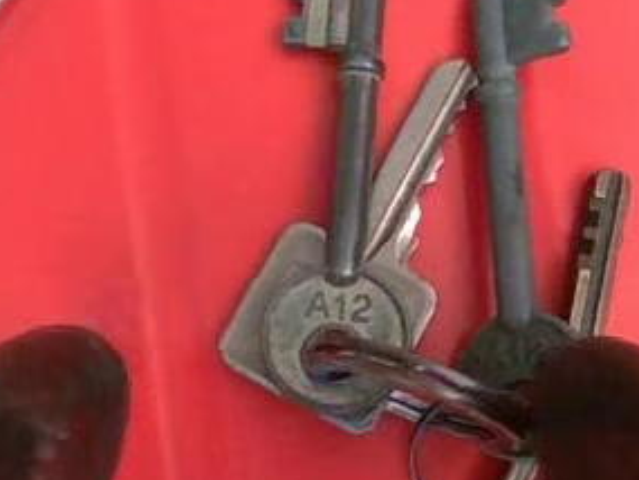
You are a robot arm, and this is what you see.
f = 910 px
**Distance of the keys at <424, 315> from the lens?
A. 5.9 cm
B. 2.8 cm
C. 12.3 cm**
C. 12.3 cm

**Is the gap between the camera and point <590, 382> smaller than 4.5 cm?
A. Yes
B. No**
B. No

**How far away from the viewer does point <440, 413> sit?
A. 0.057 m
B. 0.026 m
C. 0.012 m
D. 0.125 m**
D. 0.125 m

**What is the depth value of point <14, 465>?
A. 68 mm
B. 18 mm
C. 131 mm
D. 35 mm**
A. 68 mm

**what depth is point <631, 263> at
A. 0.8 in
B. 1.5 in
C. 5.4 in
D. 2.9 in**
C. 5.4 in

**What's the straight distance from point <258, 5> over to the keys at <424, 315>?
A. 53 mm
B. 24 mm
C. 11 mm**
A. 53 mm

